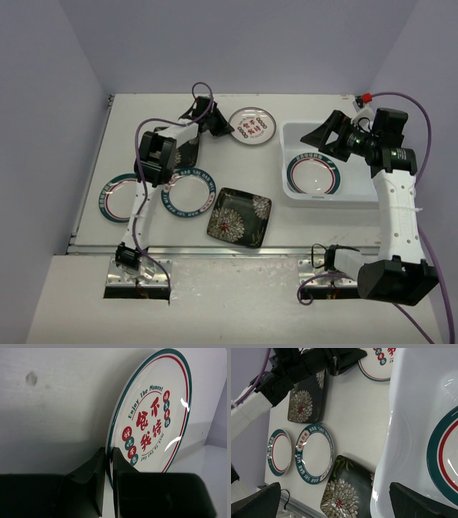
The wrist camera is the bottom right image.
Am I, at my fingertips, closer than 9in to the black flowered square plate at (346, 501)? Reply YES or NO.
NO.
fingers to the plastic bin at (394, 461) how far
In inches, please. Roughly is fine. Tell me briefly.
7in in a straight line.
